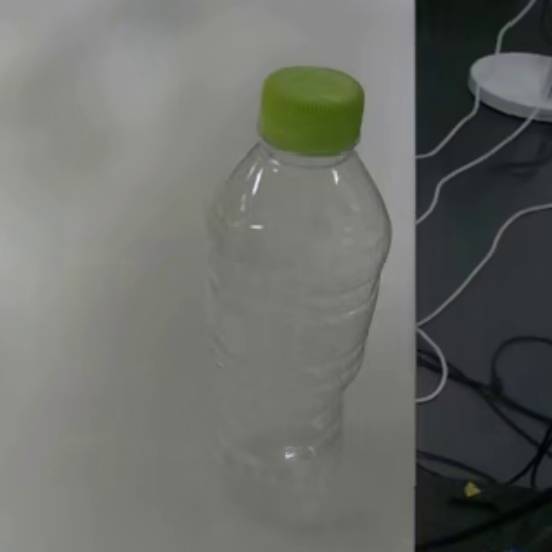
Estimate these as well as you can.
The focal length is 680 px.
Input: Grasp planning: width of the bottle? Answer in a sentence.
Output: Edge to edge, the bottle spans 6.1 cm.
